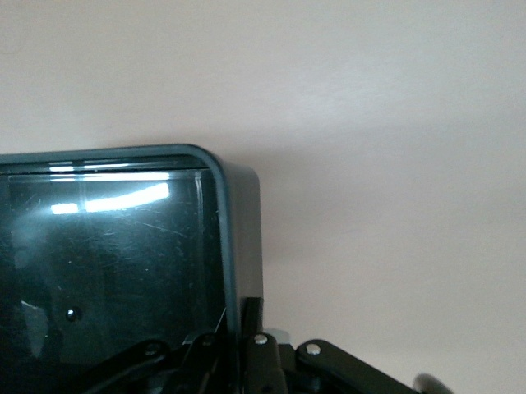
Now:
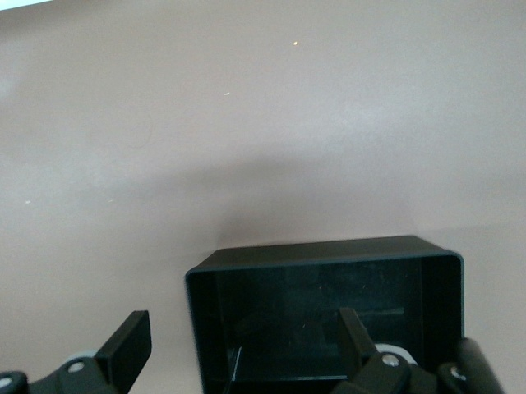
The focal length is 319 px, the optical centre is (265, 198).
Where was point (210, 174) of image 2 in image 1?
[112, 95]
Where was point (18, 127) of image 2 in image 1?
out of view
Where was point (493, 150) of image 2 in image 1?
[493, 58]
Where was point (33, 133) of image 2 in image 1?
out of view
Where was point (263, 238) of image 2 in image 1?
hidden
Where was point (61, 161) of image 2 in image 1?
out of view
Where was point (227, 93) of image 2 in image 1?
out of view
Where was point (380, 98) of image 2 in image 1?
out of view
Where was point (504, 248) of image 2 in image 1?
[500, 194]
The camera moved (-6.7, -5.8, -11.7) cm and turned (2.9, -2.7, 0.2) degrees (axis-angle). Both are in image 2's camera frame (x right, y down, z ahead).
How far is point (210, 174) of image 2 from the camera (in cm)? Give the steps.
Same point in image 1: (112, 95)
Lens distortion: small
With the camera's turn undone = (112, 95) rotated by (-2.9, 2.7, -0.2) degrees = (132, 115)
Parallax in x = 132 - 210 = -78 px
Pixels from centre = 132 - 265 = -133 px
Depth = (focal length * move right - pixels from centre * move ahead) / parallax = (319 * (-6.7) - (-133) * (-11.7)) / (-78) = (-2137.3 - 1556.1) / (-78) = -3693.4 / (-78) = 47.4 cm
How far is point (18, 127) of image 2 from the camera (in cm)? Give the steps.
Same point in image 1: out of view, so can't triangulate
Depth by eye: about 48.8 cm
